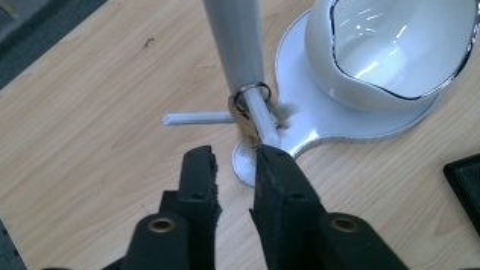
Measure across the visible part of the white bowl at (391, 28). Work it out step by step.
True size ~ 13.3 cm
Opposite edges: (306, 41), (473, 41)
Apparent size = 473 - 306 = 167 px
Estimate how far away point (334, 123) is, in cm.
33.2
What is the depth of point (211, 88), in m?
0.38
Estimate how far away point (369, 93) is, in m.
0.26
